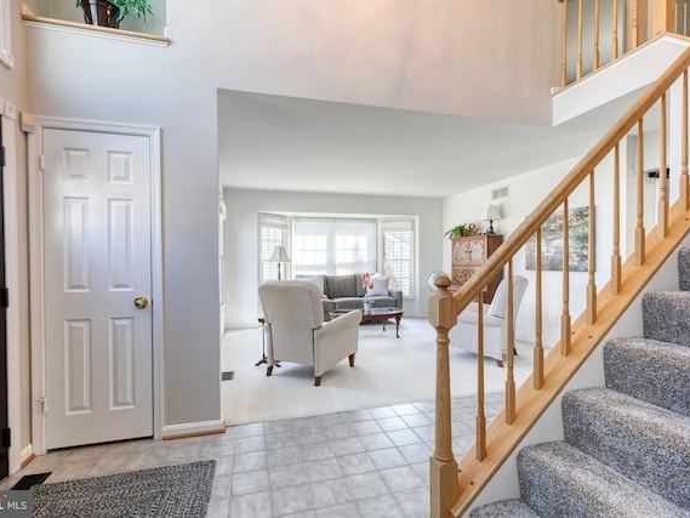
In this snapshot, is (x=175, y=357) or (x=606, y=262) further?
(x=606, y=262)

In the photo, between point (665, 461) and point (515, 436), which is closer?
point (665, 461)

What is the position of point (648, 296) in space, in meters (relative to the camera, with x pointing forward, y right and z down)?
(1.50, 1.29, 0.16)

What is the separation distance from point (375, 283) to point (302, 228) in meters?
1.85

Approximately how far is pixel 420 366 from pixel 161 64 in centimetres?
359

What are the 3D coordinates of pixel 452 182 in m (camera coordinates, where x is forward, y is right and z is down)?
(5.56, 1.73, -1.23)

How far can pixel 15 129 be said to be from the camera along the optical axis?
193cm

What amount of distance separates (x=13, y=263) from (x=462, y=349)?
14.3ft

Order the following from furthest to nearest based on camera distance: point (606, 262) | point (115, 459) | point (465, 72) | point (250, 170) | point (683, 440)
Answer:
point (250, 170), point (606, 262), point (465, 72), point (115, 459), point (683, 440)

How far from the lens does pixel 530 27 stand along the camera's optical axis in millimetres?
2993

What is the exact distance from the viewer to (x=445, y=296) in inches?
48.3

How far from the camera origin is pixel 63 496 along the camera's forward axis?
1703mm

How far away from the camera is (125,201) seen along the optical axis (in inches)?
87.1

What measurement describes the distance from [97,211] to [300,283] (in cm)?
170

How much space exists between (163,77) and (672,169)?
11.1ft

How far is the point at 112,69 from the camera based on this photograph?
7.14 feet

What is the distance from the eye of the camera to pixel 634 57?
8.34 ft

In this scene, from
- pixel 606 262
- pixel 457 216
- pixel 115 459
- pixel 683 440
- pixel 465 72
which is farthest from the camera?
pixel 457 216

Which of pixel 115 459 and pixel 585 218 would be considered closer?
pixel 115 459

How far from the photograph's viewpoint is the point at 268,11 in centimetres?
242

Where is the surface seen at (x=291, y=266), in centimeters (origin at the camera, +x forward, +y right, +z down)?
(688, -108, 15)

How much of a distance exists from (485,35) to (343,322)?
2883 mm

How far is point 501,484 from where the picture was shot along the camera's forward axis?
1.30m
